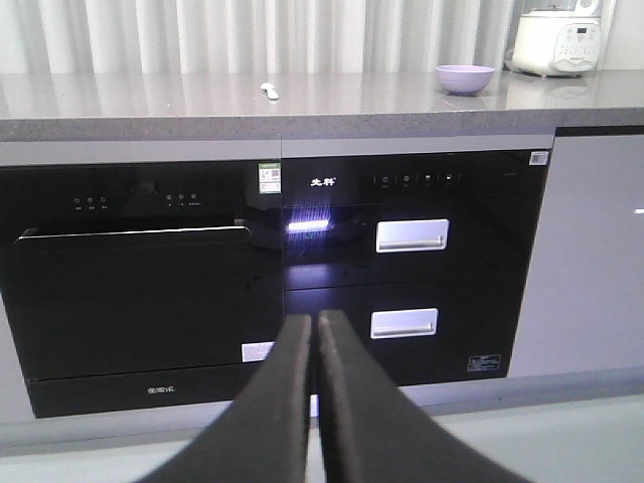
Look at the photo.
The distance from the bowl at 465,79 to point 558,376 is 85.1 centimeters.
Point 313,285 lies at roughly 111.1 centimeters from the camera.
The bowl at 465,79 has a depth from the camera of 114.9 centimeters.
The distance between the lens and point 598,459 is 123.5 centimeters.
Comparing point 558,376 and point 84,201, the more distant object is point 558,376.
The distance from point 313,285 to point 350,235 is 14.3 centimeters.
